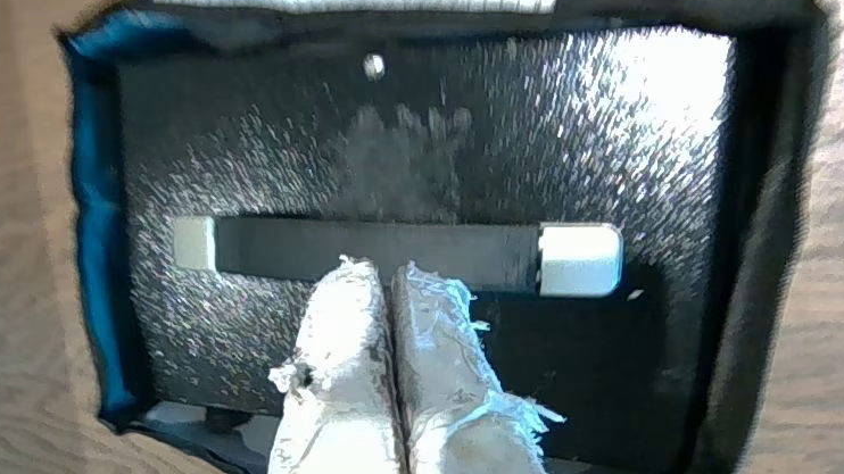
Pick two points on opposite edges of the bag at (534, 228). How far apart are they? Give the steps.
True size ≈ 29.9 cm
Edge pixels: (76, 228), (800, 228)
Apparent size = 800 - 76 = 724 px
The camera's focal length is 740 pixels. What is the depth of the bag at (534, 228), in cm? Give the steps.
Distance = focal length × true size / apparent size = 740 × 29.9 / 724 = 30.6 cm
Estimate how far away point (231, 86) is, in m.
0.32
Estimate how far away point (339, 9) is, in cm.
29.5
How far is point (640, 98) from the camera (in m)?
0.26
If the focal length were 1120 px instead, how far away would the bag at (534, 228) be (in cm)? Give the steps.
Distance = focal length × true size / apparent size = 1120 × 29.9 / 724 = 46.3 cm
